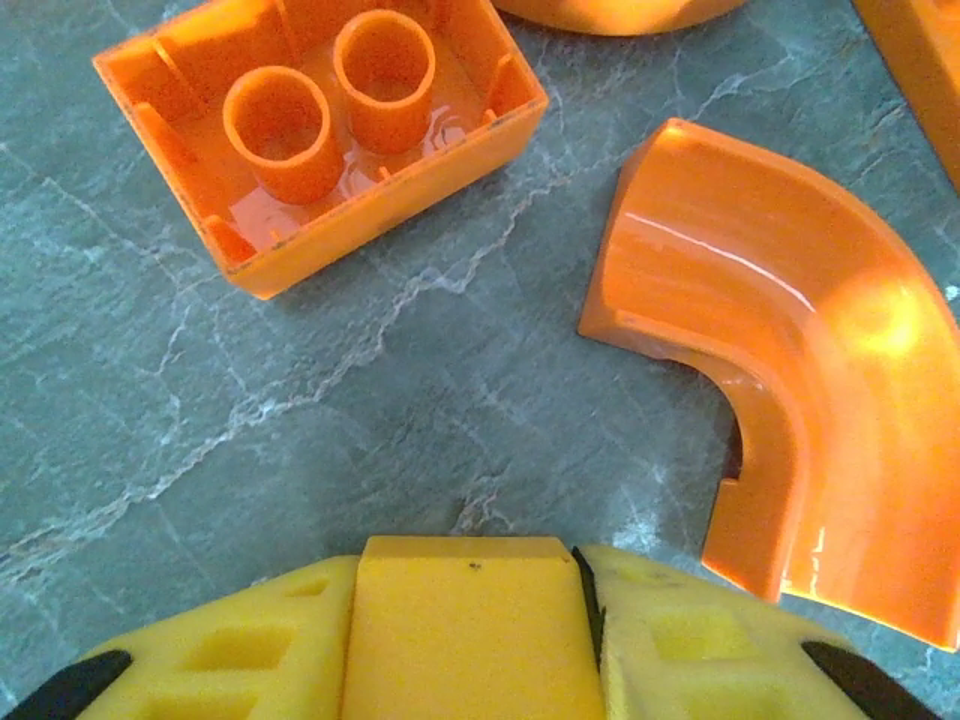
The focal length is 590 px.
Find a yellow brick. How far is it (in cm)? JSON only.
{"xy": [465, 645], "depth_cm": 7.5}
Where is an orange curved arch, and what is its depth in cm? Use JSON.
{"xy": [795, 375], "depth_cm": 9.3}
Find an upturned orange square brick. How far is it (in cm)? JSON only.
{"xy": [323, 129], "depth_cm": 7.5}
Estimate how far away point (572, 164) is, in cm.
10.1
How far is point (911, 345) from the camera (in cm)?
9.0
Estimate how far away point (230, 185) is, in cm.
9.0
